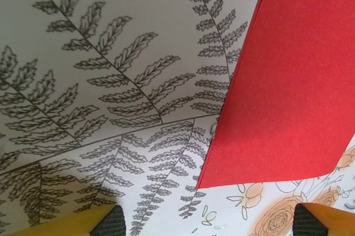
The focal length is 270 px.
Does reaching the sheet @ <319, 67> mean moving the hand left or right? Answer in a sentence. In the photo, the sheet @ <319, 67> is found to the right of the gripper.
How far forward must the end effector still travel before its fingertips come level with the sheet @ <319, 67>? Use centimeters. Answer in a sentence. The sheet @ <319, 67> lies ahead of the gripper tips, along the gripper axis, by 3.9 cm.
